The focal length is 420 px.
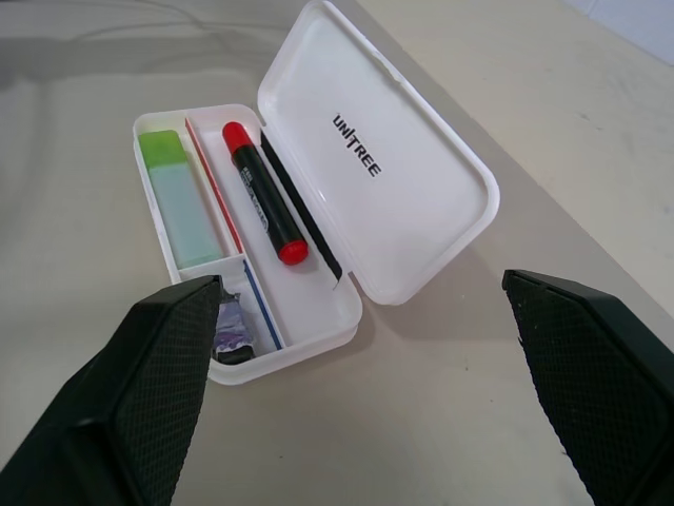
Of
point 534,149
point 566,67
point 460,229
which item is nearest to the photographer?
point 460,229

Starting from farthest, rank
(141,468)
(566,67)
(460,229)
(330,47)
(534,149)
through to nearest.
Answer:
(566,67) > (534,149) > (330,47) > (460,229) > (141,468)

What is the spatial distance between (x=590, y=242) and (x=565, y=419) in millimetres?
260

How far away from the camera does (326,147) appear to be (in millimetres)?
254

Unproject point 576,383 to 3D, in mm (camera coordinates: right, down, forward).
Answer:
(44, 23, 74)

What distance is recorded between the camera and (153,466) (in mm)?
64

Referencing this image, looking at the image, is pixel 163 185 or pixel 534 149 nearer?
pixel 163 185

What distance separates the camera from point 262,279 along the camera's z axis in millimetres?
238

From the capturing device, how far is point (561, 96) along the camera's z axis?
1.402ft

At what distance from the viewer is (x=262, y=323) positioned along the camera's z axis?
0.223m

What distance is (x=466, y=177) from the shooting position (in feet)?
0.575

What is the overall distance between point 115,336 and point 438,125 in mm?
157

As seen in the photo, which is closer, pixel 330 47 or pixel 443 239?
pixel 443 239

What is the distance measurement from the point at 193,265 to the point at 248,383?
73mm

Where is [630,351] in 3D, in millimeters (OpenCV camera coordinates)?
(46, 15, 63)

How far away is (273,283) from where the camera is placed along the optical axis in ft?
0.778

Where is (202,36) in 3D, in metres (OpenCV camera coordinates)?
(-0.124, -0.210, 0.399)

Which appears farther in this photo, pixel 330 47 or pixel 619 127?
pixel 619 127

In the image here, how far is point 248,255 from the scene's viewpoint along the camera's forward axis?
0.247m

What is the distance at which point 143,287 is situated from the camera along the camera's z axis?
22.8 centimetres

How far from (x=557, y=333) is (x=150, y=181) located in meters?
0.242

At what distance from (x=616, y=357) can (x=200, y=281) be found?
0.082 meters
